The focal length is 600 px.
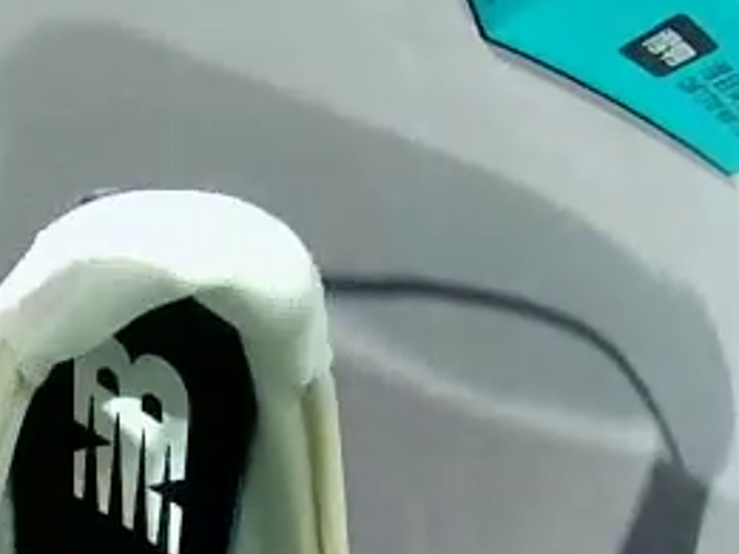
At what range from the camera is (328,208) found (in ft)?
0.768

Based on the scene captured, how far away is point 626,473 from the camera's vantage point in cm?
30.8

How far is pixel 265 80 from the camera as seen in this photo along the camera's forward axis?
237 mm

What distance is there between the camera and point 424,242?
25.7 cm

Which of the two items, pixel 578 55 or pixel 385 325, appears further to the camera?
pixel 578 55

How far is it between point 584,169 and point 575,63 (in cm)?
6.8

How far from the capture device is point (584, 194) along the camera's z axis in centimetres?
34.1

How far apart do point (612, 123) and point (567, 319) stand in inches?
6.78

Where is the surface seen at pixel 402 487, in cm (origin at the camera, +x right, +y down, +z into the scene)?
(1.5, 7.8, 22.1)

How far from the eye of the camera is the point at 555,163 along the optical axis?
0.332 metres

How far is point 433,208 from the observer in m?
0.266

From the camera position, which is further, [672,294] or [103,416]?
[672,294]

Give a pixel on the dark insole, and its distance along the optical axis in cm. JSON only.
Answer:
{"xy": [129, 444], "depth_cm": 12.4}

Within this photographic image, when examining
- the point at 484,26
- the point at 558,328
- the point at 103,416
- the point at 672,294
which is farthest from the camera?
the point at 672,294

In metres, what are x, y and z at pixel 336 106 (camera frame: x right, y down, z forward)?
(-0.011, -0.073, 0.253)

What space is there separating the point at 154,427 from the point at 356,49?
20.5 cm

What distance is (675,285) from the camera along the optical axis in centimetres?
38.6

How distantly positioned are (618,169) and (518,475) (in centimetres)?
22.2
